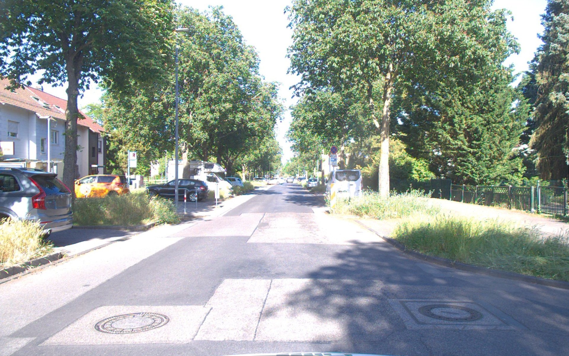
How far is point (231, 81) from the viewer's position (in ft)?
115

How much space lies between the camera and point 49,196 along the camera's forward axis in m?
10.6

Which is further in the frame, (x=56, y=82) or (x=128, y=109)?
(x=128, y=109)

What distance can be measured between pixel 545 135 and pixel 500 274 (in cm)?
2670

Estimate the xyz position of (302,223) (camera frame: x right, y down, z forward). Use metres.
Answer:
(0.47, 1.61, 16.73)

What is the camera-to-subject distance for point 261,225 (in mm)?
16186

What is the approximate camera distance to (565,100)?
2974 centimetres

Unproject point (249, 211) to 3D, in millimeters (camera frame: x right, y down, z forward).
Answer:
(-1829, 1612, 22343)

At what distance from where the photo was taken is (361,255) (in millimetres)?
9923

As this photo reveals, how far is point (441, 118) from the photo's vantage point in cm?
2719

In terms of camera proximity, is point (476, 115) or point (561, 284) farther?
point (476, 115)

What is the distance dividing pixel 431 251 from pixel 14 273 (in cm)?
768

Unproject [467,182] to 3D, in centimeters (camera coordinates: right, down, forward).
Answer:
(1068, 42, 2864)

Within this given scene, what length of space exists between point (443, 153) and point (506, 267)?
21243 mm

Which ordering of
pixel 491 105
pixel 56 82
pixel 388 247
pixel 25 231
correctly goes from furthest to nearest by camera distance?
pixel 491 105
pixel 56 82
pixel 388 247
pixel 25 231

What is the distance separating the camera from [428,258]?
9.62 m

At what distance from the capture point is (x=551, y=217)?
54.6 ft

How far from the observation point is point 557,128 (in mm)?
30793

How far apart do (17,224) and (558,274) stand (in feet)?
33.1

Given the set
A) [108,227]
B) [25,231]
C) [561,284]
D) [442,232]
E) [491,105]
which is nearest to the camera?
[561,284]

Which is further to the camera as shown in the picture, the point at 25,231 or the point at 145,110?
the point at 145,110

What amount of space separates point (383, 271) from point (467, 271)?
154 centimetres

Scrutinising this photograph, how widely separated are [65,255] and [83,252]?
0.72m
